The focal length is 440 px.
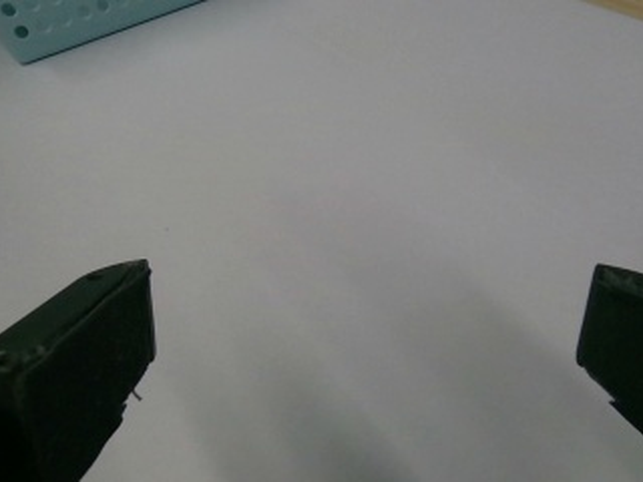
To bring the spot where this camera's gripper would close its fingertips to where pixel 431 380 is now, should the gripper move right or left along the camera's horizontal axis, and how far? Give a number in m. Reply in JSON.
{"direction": "right", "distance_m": 0.032}

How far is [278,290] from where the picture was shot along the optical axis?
19.2cm

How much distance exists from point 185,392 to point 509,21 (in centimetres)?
34.3

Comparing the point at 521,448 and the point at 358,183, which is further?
the point at 358,183

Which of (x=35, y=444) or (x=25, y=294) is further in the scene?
(x=25, y=294)

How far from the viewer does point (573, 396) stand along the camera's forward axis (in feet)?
0.515

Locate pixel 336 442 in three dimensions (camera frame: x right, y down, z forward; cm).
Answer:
(0.5, 7.0, 15.1)

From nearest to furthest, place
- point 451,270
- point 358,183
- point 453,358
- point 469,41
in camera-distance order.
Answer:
1. point 453,358
2. point 451,270
3. point 358,183
4. point 469,41

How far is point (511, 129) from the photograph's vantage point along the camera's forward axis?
0.826 ft

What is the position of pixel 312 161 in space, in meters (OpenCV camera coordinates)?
(-0.005, -0.044, 0.242)

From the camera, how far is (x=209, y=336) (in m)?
0.179

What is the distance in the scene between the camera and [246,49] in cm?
32.4

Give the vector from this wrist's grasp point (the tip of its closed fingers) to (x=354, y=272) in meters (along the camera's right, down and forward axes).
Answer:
(0.006, 0.007, 0.083)

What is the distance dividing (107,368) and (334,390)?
0.105 metres

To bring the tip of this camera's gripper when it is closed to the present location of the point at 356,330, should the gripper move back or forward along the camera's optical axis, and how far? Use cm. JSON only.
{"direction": "forward", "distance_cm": 6.5}

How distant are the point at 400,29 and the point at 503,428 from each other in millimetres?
291

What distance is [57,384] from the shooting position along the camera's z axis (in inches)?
2.38

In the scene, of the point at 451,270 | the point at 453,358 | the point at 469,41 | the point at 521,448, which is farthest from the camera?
the point at 469,41

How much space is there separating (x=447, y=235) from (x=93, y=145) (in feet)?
0.696

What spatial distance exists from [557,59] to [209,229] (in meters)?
0.260

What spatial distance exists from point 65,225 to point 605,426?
9.89 inches

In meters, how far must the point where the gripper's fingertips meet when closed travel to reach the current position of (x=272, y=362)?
0.077

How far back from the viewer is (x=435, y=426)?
0.153 meters

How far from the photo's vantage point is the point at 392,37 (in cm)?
32.4

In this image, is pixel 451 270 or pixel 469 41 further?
pixel 469 41

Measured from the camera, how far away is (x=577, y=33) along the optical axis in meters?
0.318

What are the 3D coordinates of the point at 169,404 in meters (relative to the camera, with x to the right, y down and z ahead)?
(-0.057, 0.061, 0.163)
